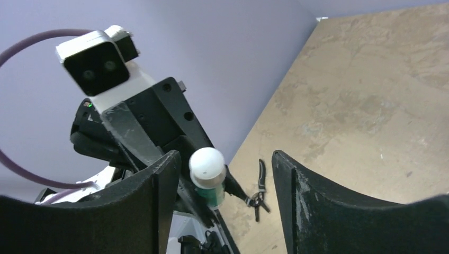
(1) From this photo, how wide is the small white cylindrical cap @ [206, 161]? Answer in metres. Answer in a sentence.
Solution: Edge to edge, the small white cylindrical cap @ [206, 161] spans 0.019 metres.
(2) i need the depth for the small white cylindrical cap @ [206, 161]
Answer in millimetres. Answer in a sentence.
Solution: In this image, the depth of the small white cylindrical cap @ [206, 161] is roughly 124 millimetres.
